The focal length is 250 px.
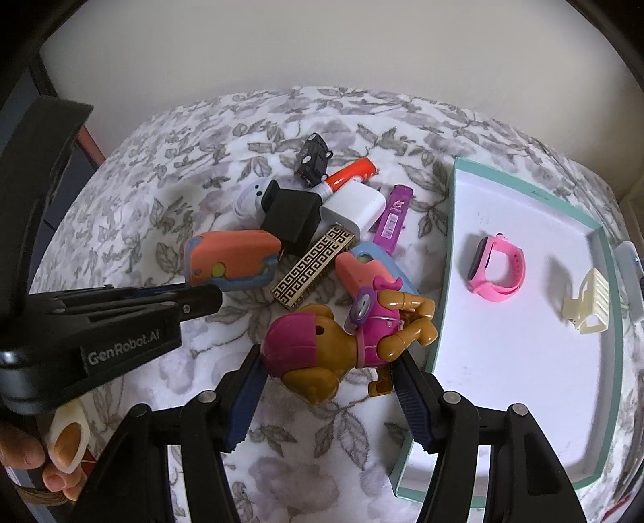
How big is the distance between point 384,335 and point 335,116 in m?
0.323

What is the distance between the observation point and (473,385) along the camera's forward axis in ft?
0.480

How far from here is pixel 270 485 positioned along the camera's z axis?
0.135m

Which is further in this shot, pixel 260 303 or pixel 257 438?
pixel 260 303

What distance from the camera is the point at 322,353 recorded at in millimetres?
95

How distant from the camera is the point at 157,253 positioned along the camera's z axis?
23.7cm

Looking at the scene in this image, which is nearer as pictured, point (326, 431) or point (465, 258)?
point (326, 431)

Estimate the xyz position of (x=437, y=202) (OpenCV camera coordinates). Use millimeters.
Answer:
(110, -80, 219)

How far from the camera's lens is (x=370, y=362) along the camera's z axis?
0.101m

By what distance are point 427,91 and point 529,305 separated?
38.4 centimetres

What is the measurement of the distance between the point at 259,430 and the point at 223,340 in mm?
78

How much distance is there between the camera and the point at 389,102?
31.2 cm

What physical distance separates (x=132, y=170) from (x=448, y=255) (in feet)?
1.850

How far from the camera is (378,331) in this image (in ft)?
0.335

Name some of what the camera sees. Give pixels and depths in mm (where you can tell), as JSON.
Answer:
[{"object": "cream clip", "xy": [589, 306]}, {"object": "teal-rimmed tray", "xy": [445, 258]}, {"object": "pink watch", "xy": [497, 270], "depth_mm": 178}]

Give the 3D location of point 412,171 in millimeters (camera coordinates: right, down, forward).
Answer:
(94, -122, 239)

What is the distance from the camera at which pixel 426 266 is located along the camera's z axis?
0.634 ft
